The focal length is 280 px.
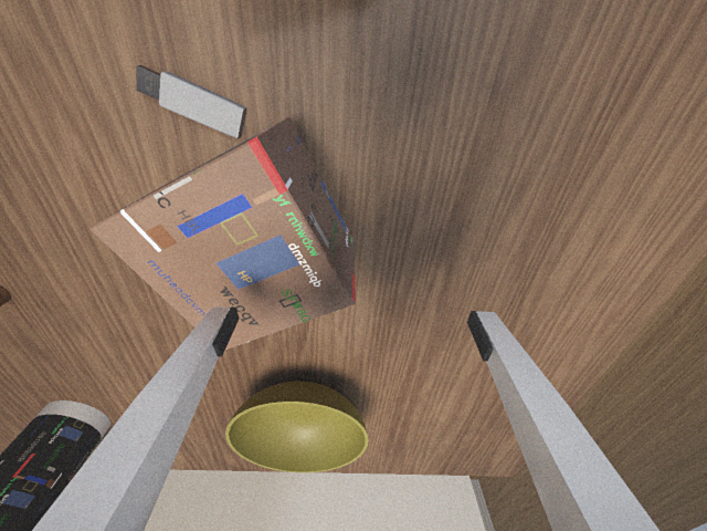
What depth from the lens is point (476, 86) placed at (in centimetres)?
15.4

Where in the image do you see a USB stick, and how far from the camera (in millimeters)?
(192,101), 150 millimeters

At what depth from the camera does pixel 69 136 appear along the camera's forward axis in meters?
0.166

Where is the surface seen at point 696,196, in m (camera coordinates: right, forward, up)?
(0.227, 0.188, 0.046)

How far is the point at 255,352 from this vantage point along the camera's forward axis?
26.9 centimetres

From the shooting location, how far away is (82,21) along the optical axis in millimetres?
138

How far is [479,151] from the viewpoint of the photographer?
17.2cm

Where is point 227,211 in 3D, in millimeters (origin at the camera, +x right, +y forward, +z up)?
(-53, 119, 22)

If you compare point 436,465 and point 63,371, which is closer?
point 63,371

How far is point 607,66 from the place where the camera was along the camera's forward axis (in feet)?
0.490

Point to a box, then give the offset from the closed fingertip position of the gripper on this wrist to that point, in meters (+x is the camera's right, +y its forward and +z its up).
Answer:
(242, 238), offset (-0.049, 0.009, 0.032)

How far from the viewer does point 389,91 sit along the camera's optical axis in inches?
6.08

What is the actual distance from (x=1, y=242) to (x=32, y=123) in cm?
10.3

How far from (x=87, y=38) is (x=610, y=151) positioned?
292mm

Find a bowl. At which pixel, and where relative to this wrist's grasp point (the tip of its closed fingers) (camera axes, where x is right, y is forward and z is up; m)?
(297,428), offset (-0.064, 0.211, -0.168)

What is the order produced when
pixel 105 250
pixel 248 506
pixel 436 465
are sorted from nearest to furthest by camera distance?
pixel 105 250
pixel 436 465
pixel 248 506

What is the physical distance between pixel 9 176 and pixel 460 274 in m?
0.308

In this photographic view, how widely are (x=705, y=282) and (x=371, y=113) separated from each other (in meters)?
1.973

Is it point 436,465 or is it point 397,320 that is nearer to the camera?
point 397,320

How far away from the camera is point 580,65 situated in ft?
0.488
